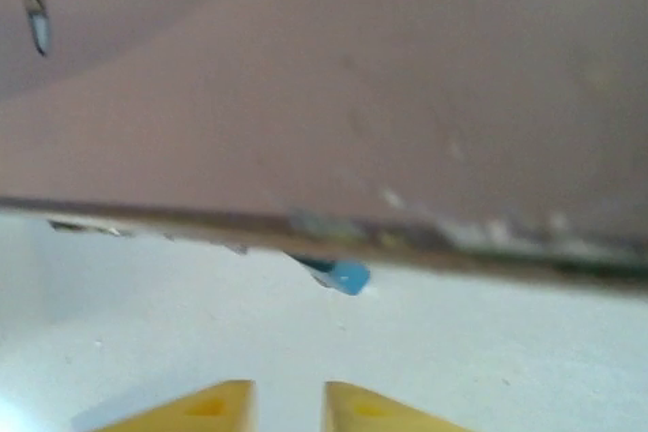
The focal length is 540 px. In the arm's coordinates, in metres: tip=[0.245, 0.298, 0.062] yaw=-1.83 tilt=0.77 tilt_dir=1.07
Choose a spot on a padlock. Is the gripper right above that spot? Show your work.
Padlock: at (345, 278)
Where the gripper would land: (433, 306)
Gap right in the picture ~ -0.023 m
Gap up in the picture ~ 0.003 m
Picture right, in the arm's axes = (cos(yaw), sin(yaw)) = (cos(-1.83), sin(-1.83)) = (-0.256, -0.967)
Picture up, in the arm's axes = (-sin(yaw), cos(yaw)) = (0.967, -0.256)
Move = gap right * picture right + gap up * picture up = -0.023 * (-0.256, -0.967) + 0.003 * (0.967, -0.256) = (0.009, 0.021) m
Goal = tip + move = (0.245, 0.298) + (0.009, 0.021) = (0.254, 0.319) m
Distance to move = sqrt(0.009**2 + 0.021**2) = 0.023 m
Lined up (within 0.02 m)? 0.023 >= 0.02, so no
